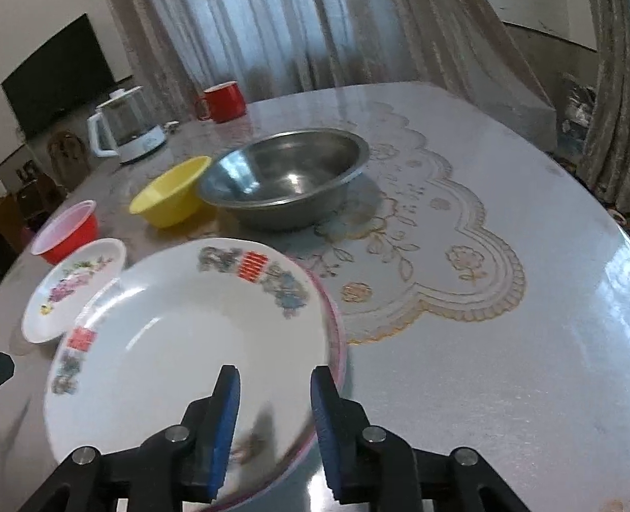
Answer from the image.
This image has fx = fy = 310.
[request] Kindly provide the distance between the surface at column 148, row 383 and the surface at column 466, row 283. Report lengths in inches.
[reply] 9.2 in
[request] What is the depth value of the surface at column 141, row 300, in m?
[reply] 0.207 m
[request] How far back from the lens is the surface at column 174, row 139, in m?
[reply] 0.660 m
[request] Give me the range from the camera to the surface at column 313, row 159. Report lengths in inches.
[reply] 13.1 in
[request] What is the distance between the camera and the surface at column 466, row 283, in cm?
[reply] 21.1 cm
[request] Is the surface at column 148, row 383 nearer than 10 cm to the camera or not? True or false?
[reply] false
